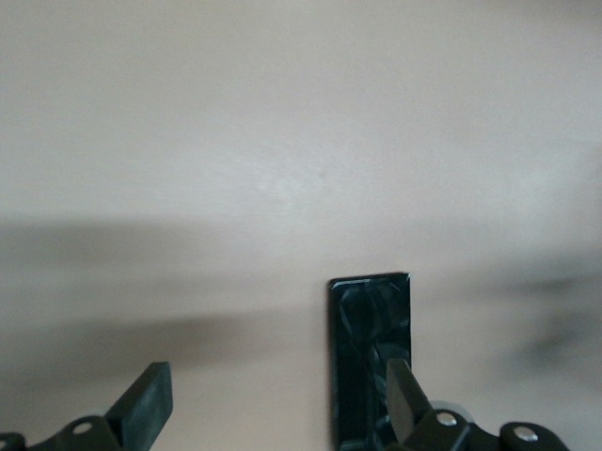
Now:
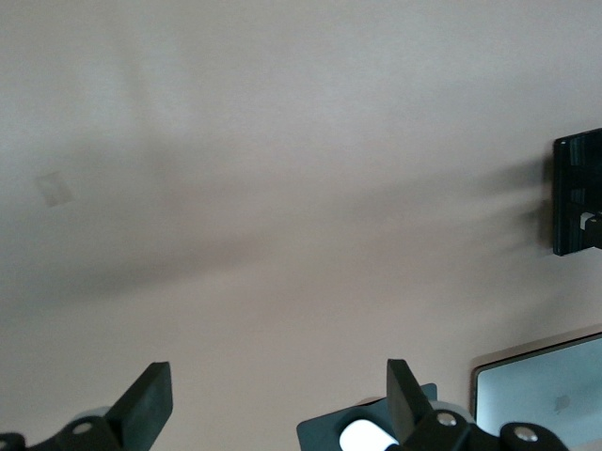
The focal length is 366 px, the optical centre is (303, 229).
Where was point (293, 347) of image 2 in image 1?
out of view
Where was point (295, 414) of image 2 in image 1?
out of view
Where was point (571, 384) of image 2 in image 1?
out of view
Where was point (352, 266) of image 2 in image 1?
out of view
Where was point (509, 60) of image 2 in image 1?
[244, 158]
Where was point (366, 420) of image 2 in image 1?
out of view
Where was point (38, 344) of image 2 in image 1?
out of view
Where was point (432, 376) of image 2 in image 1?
out of view
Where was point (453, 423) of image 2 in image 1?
on the gripper
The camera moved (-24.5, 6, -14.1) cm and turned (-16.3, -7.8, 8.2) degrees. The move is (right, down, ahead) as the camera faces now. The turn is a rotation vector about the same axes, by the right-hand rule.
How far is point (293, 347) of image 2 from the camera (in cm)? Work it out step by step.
Same point in image 1: out of view, so can't triangulate
Depth ~ 44.3 cm
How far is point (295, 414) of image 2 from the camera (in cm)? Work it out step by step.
Same point in image 1: out of view, so can't triangulate
Depth ~ 47.5 cm
